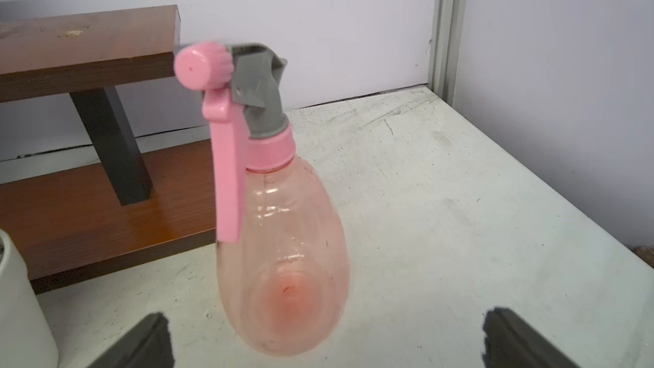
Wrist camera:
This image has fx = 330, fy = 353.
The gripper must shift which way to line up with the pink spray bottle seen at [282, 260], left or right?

I'd say left.

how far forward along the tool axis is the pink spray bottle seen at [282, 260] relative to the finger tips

Approx. 69 millimeters.

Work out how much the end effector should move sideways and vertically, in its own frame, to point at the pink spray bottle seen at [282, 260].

Move the gripper 24 millimeters left and 45 millimeters down.

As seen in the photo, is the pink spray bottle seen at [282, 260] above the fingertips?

Yes.

